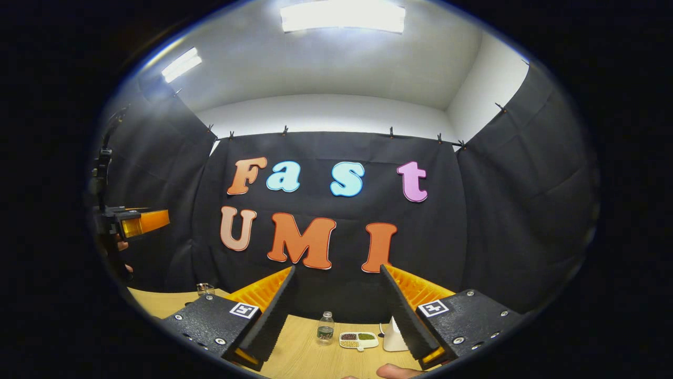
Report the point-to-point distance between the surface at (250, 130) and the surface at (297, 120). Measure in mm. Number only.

664

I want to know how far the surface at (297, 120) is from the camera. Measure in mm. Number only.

1938

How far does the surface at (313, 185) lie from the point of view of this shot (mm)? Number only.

857

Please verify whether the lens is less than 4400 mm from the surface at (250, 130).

Yes

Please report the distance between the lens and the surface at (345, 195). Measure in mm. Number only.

827

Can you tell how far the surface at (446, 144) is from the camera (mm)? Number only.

866

